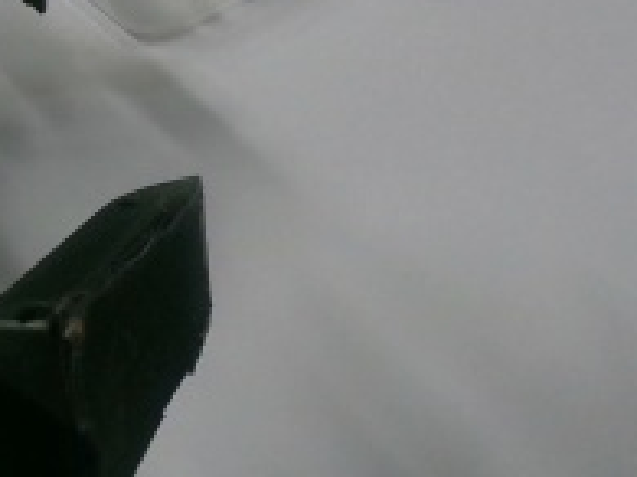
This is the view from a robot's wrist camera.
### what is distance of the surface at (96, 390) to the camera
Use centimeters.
6.9 cm.

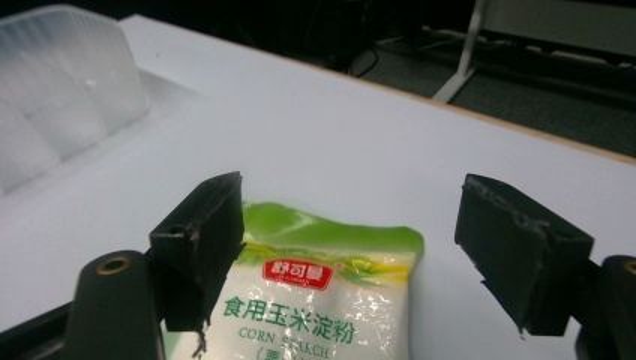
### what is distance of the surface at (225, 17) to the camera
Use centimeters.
153.2 cm.

